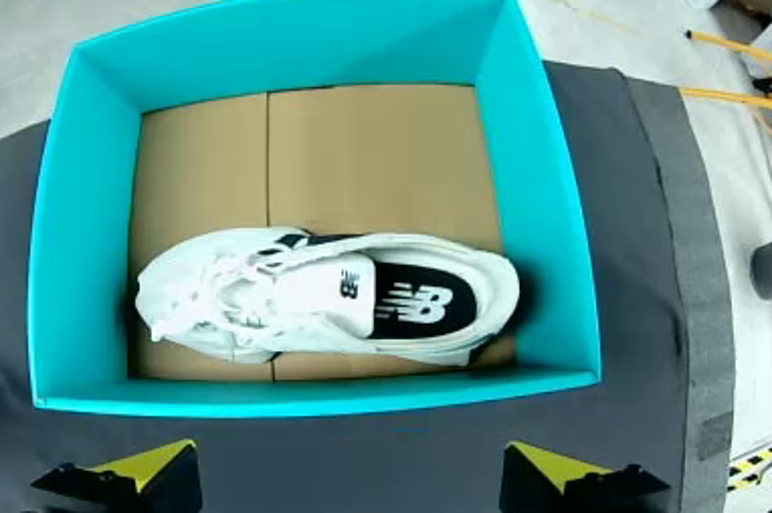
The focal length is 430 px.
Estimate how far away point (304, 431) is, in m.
0.355
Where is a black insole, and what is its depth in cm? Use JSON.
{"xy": [423, 301], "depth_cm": 31.3}
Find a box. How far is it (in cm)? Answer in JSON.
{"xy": [269, 45], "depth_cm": 31.3}
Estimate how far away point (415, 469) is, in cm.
34.8
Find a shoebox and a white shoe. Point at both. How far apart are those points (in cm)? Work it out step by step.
Shoebox: at (372, 106), depth ≈ 38.3 cm
White shoe: at (233, 293), depth ≈ 28.2 cm
Gap in the image plane ≈ 20.8 cm
Depth gap = 38.3 − 28.2 = 10.1 cm
Straight-line distance = √(gap in the image plane² + depth gap²) = √(20.8² + 10.1²) = 23.1 cm
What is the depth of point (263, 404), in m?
0.221
